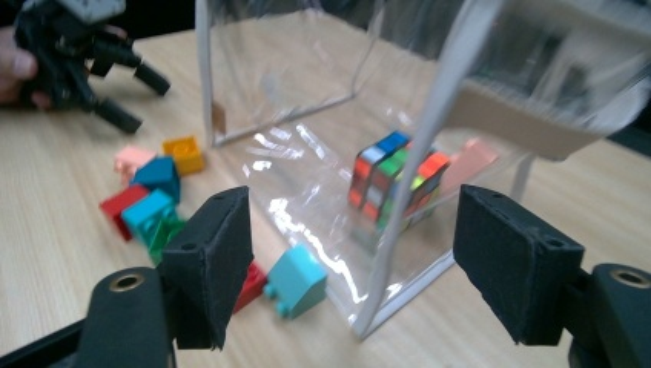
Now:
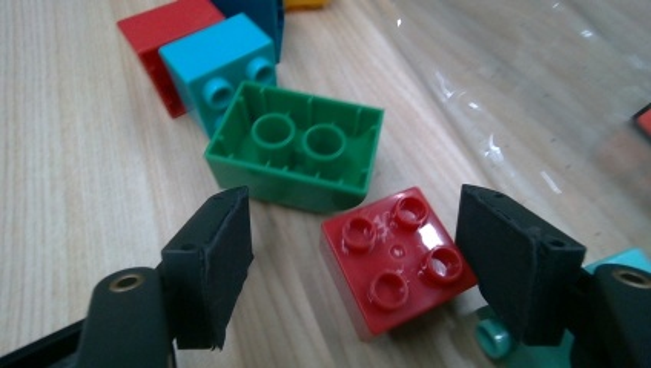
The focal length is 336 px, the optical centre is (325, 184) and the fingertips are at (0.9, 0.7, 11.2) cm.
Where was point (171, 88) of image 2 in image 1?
[126, 229]
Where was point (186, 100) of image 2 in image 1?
[133, 233]
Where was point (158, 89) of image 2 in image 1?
[121, 231]
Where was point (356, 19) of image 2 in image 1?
[219, 174]
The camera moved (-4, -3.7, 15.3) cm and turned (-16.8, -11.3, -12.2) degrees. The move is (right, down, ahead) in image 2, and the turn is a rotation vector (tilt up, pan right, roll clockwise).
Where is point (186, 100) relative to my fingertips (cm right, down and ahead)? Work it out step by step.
Same point in image 1: (133, 233)
Lens distortion: small
Without the rotation = (133, 233) rotated by (16.8, 11.3, 12.2) degrees = (215, 102)
Shift in x = 215 − 186 = 29 px
Pixels from centre = 215 − 325 = -110 px
Depth = (focal length × move right − pixels from centre × move ahead) ÷ shift = (336 × (-4) − (-110) × 15.3) ÷ 29 = (-1344 − (-1683)) ÷ 29 = 339 ÷ 29 = 11.7 cm
Right of the camera = (x − centre x) × depth ÷ focal length = (186 − 325) × 11.7 ÷ 336 = -4.8 cm
Down from the camera = (y − centre y) × depth ÷ focal length = (100 − 184) × 11.7 ÷ 336 = -2.9 cm
From the fingertips = (right, down, depth) − fingertips = (-4.8, -2.9, 11.7) − (0.9, 0.7, 11.2) = (-5.7, -3.6, 0.5) cm
Between the fingers? no
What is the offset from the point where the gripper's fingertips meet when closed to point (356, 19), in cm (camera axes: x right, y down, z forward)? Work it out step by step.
Same point in image 1: (219, 174)
Lens distortion: small
Without the rotation = (219, 174) rotated by (16.8, 11.3, 12.2) degrees = (299, 58)
Shift in x = 299 − 356 = -57 px
Pixels from centre = 299 − 325 = -26 px
Depth = (focal length × move right − pixels from centre × move ahead) ÷ shift = (336 × (-4) − (-26) × 15.3) ÷ (-57) = (-1344 − (-397.8)) ÷ (-57) = -946.2 ÷ (-57) = 16.6 cm
Right of the camera = (x − centre x) × depth ÷ focal length = (356 − 325) × 16.6 ÷ 336 = 1.5 cm
Down from the camera = (y − centre y) × depth ÷ focal length = (19 − 184) × 16.6 ÷ 336 = -8.2 cm
From the fingertips = (right, down, depth) − fingertips = (1.5, -8.2, 16.6) − (0.9, 0.7, 11.2) = (0.6, -8.9, 5.4) cm
Between the fingers? no
